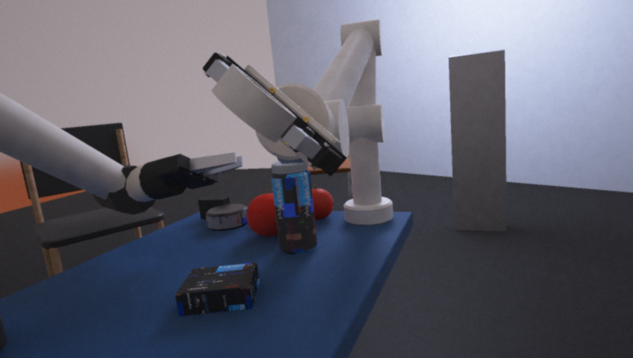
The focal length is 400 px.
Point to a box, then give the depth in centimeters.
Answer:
[218,289], 46.4 centimeters

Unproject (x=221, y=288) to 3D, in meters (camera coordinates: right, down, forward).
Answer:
(-0.111, 0.127, 0.467)

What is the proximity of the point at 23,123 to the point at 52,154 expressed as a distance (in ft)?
0.199

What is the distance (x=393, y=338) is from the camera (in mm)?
1432

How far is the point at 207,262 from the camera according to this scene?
63.4cm

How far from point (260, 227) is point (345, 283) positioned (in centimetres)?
23.5

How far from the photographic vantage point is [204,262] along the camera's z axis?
63.5cm

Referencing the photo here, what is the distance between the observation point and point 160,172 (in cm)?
66.2

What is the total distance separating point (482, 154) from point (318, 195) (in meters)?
1.819

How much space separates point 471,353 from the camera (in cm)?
130.9

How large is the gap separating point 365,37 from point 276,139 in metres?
0.580

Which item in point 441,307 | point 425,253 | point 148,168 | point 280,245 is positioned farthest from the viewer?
point 425,253

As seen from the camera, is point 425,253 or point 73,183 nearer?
point 73,183

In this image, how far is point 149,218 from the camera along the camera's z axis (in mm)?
1633

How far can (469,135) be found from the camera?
7.625ft

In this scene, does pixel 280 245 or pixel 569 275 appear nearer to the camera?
pixel 280 245

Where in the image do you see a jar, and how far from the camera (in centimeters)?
(293,207), 61.0 centimeters

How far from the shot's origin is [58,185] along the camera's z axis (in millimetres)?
1762

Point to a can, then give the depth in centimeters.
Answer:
[227, 217], 78.7 centimeters

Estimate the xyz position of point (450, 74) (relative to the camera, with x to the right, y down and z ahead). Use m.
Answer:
(0.767, -0.601, 2.294)
